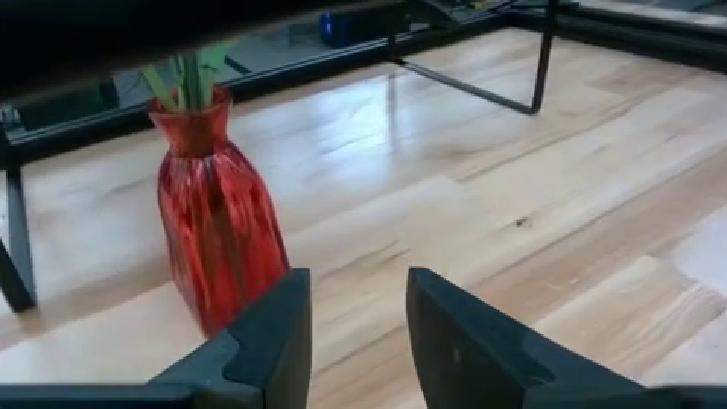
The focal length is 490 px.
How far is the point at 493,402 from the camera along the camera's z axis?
2.65 inches

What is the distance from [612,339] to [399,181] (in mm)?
169

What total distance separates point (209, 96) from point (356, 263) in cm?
12.6

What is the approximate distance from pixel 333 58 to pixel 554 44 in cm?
26.6

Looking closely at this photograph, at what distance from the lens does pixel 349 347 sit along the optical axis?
232mm

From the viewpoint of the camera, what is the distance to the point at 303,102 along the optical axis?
0.489m

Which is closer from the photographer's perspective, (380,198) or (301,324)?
(301,324)

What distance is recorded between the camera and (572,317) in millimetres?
246

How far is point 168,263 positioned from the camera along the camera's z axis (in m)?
0.286

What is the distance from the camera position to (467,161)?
375 mm

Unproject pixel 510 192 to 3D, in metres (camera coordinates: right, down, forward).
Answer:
(0.097, -0.008, 0.339)

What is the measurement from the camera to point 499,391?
6.5 cm

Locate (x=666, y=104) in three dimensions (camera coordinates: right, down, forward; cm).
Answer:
(26.2, -8.7, 44.9)

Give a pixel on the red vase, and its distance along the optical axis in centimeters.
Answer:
(216, 224), 21.5 centimeters

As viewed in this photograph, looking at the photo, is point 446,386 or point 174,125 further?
point 174,125

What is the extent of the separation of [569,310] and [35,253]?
31.5 cm

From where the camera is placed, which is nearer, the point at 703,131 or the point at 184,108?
the point at 184,108

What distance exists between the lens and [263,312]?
0.264 feet
